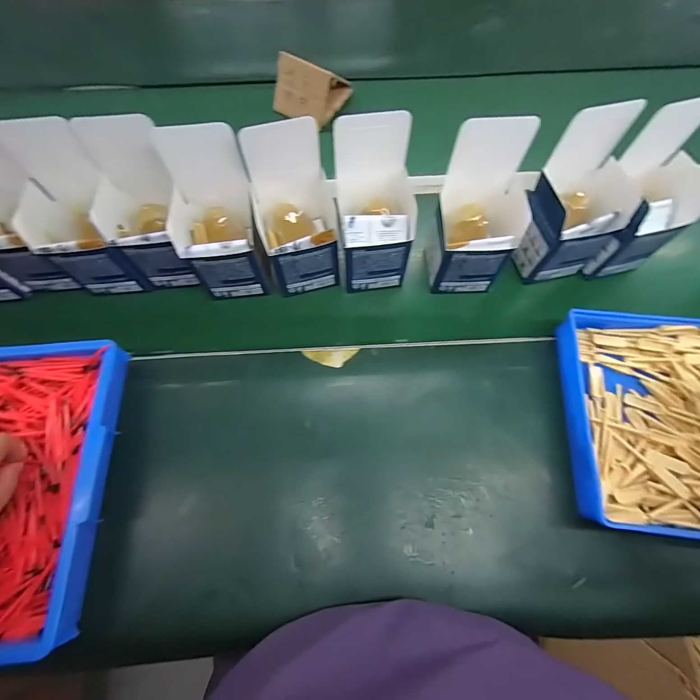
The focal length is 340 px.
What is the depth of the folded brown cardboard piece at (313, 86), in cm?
58.2
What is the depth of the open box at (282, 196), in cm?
40.6
